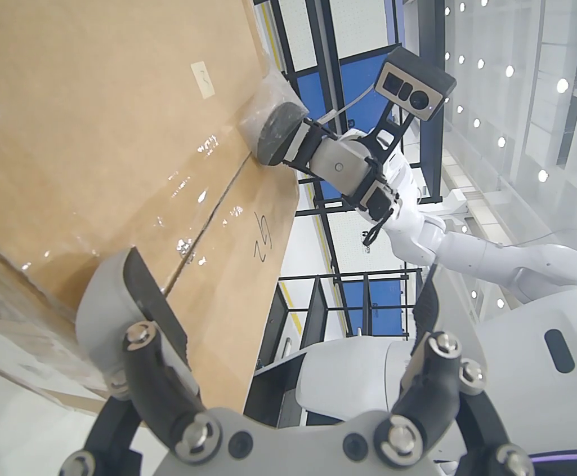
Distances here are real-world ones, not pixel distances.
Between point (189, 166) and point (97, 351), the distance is 11 centimeters.
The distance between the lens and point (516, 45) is 395 centimeters.
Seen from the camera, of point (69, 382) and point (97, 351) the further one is point (69, 382).
